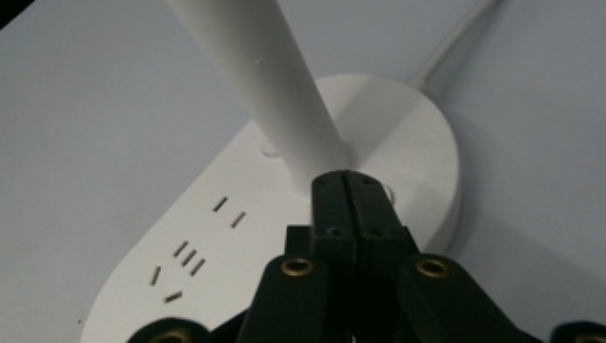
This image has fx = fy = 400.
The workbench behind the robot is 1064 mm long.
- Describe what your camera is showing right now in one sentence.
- A black gripper with its fingers closed is in front of a white device that has a rounded, slotted base, a thick post rising from it and a cord at the back, on a plain light grey surface.
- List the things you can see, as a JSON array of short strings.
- ["white base with slots", "white post", "white cord", "black gripper"]
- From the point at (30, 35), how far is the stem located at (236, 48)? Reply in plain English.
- 405 mm
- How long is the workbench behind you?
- The workbench behind me is 1064 mm long.
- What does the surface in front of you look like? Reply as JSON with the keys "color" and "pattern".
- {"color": "light grey", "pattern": "plain"}
